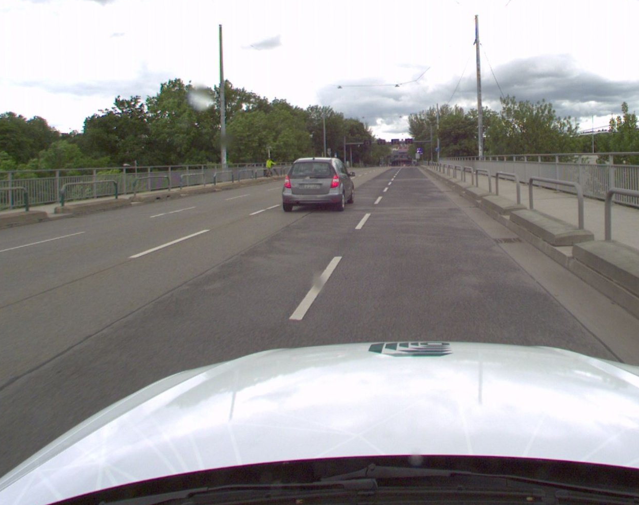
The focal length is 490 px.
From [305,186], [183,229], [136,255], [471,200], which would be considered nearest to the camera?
[136,255]

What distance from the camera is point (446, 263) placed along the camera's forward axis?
6.99m

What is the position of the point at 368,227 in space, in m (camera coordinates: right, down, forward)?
(1.11, -0.53, 10.81)

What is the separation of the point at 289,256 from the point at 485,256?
2993 mm

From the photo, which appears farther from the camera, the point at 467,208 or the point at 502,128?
the point at 502,128

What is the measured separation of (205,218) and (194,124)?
5875cm

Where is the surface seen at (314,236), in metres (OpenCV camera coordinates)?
(-0.05, -0.33, 9.89)

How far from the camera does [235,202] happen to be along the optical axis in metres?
19.4

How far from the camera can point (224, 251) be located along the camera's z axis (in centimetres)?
853

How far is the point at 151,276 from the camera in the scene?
7026 millimetres

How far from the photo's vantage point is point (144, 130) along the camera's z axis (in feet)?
232

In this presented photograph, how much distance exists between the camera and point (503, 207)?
1105cm

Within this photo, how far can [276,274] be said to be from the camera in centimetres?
680

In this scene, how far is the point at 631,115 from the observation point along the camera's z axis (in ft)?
109

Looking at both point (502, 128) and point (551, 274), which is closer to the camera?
point (551, 274)

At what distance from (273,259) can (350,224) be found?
391 centimetres

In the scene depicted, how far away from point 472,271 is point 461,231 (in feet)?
11.9

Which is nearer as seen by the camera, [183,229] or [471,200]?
[183,229]

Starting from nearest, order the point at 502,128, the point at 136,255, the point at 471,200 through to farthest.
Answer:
1. the point at 136,255
2. the point at 471,200
3. the point at 502,128

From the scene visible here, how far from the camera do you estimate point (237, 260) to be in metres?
7.73

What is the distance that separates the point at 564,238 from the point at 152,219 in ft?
36.0

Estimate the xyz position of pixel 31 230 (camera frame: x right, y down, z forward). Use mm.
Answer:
(-6864, -662, 13575)

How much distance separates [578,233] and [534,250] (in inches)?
30.5
